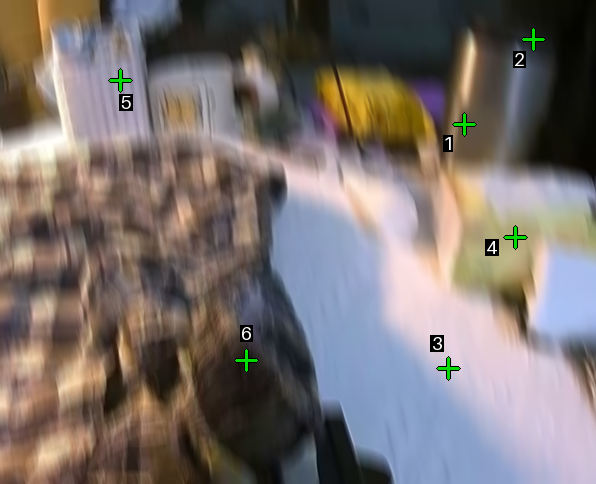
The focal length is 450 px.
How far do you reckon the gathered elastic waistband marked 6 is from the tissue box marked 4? My estimate is 21 centimeters.
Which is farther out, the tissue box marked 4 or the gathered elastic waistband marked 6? The tissue box is farther.
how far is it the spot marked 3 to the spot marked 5 Close to 40 centimeters.
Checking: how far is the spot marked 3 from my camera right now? The spot marked 3 sits about 23 centimeters away.
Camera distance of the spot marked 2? That's 27 centimeters.
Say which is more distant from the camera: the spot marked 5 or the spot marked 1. The more distant is the spot marked 5.
